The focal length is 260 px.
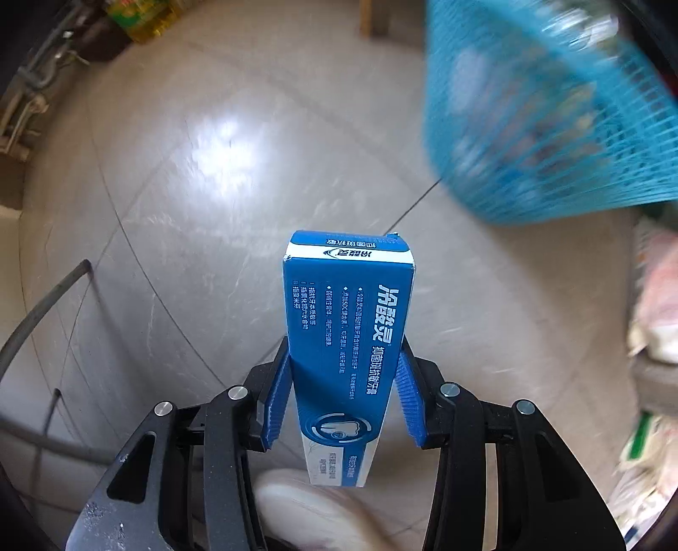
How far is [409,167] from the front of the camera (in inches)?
11.52

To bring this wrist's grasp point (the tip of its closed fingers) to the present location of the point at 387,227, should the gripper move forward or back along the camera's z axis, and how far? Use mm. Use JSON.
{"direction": "forward", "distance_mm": 158}

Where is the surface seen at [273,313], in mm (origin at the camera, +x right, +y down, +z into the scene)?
(-82, 40, 287)

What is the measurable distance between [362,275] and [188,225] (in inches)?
12.67

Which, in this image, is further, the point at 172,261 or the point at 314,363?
the point at 172,261

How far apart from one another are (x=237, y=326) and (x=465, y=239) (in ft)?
0.939

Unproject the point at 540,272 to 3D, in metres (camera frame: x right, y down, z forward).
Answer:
(0.252, -0.008, 0.269)

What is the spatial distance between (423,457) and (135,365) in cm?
41.7

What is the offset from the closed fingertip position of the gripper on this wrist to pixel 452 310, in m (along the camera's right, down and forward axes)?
(0.118, -0.001, 0.145)

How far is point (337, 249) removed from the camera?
0.083 metres

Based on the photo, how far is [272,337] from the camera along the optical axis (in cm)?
28.4

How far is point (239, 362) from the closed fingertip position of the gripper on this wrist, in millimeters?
210

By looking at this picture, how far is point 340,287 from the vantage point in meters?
0.081

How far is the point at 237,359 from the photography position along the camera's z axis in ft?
0.932

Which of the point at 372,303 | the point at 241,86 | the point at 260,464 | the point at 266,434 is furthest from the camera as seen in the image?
the point at 241,86

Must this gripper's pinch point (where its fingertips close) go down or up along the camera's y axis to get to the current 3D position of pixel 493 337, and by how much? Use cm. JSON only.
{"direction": "down", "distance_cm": 3.3}

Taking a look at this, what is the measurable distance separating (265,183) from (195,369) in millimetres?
255

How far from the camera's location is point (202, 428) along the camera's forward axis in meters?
0.060

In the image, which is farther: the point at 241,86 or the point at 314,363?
the point at 241,86

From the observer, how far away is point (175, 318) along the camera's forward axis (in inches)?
11.36

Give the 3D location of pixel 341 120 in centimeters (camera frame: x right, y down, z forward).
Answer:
(-0.6, -21.1, 30.3)

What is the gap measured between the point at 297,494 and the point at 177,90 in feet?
2.262

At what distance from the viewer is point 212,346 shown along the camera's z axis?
285 mm

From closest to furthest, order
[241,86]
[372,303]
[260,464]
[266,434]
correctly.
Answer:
[266,434] < [372,303] < [260,464] < [241,86]

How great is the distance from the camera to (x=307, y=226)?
29.4 cm

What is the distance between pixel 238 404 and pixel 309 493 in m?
0.262
